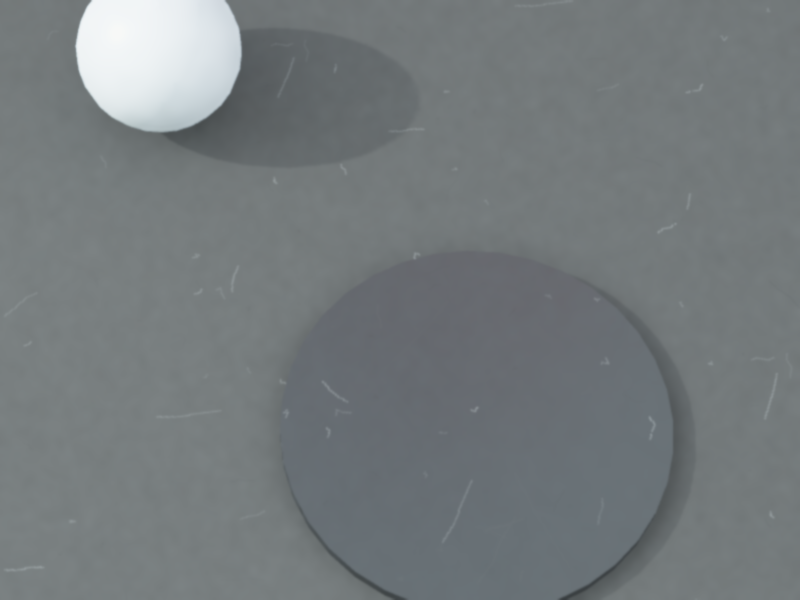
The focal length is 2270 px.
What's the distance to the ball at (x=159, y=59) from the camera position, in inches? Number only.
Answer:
22.6
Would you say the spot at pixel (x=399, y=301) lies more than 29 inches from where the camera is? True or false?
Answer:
False.
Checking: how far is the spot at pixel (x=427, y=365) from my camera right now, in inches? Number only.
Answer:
22.7
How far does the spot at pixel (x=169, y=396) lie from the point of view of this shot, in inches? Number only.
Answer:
22.6
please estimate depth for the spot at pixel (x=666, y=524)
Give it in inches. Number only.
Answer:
22.2
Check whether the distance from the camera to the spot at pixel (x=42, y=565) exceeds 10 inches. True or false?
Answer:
True.
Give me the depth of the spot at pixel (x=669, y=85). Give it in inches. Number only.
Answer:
24.4
